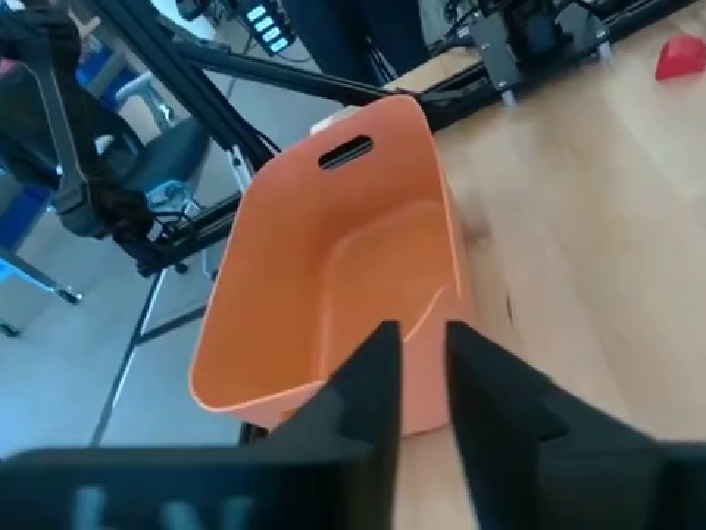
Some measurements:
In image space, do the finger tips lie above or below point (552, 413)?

above

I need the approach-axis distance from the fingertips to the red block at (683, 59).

around 35.4 cm

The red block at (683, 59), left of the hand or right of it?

right

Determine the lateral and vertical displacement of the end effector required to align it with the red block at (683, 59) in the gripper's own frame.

25.2 cm to the right and 7.7 cm up

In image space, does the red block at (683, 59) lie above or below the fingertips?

above

